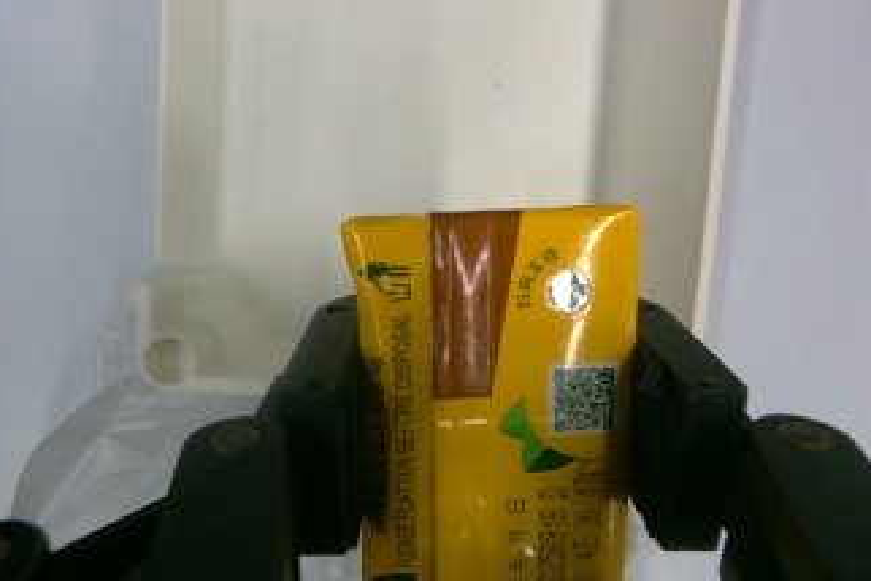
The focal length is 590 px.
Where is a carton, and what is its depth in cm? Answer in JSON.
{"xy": [496, 414], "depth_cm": 8.3}
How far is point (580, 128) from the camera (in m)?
0.273
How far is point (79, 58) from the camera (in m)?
0.256
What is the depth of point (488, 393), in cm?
8.2
